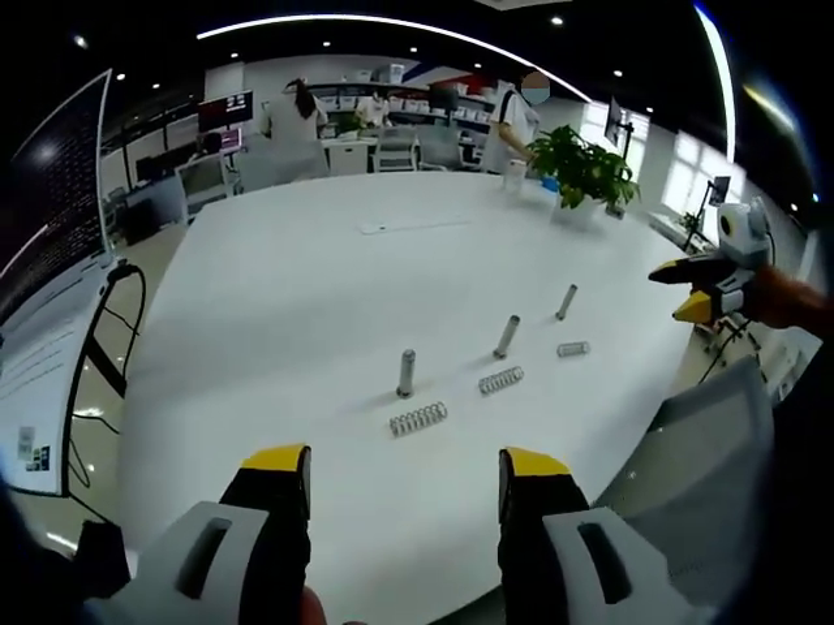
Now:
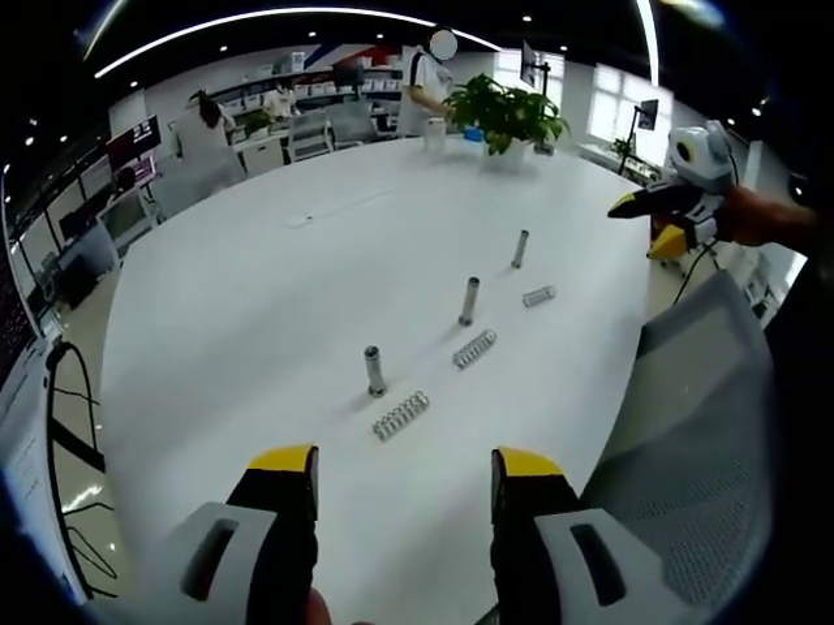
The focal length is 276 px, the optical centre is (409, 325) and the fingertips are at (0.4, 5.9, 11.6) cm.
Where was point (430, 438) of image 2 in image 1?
[442, 446]
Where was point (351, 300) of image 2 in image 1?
[401, 310]
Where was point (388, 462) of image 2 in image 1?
[399, 459]
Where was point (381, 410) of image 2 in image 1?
[401, 410]
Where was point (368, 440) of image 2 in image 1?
[382, 434]
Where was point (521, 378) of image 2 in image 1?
[536, 416]
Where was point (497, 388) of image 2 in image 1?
[511, 419]
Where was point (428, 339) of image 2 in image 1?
[460, 361]
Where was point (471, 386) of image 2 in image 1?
[490, 411]
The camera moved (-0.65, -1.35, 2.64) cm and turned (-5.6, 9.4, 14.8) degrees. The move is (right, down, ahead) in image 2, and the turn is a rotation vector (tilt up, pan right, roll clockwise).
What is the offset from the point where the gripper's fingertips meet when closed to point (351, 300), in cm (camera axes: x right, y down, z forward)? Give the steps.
In image 1: (401, 310)
Lens distortion: small
With the camera's turn undone = (401, 310) rotated by (5.6, -9.4, -14.8) degrees = (348, 291)
Shift in y = 291 − 300 = -9 px, too small to triangulate
Depth by eye ≈ 33.1 cm
Right of the camera ≈ -7.2 cm
Down from the camera ≈ -3.0 cm
From the fingertips = (right, down, depth) − fingertips = (-7.2, -3.0, 33.1) − (0.4, 5.9, 11.6) = (-7.6, -8.9, 21.5) cm
Between the fingers? no
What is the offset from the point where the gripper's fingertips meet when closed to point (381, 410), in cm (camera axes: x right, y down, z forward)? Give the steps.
In image 1: (401, 410)
Lens distortion: small
With the camera's turn undone = (401, 410) rotated by (5.6, -9.4, -14.8) degrees = (375, 387)
Shift in y = 387 − 410 = -23 px
Pixels from centre = 387 − 325 = 62 px
Depth = (focal length × move down − pixels from centre × move ahead) / shift = (276 × (-1.35) − 62 × 2.64) / (-23) = (-372.6 − 163.68) / (-23) = -536.28 / (-23) = 23.3 cm
Right of the camera ≈ -2.5 cm
Down from the camera ≈ 7.5 cm
From the fingertips = (right, down, depth) − fingertips = (-2.5, 7.5, 23.3) − (0.4, 5.9, 11.6) = (-2.9, 1.6, 11.7) cm
Between the fingers? no
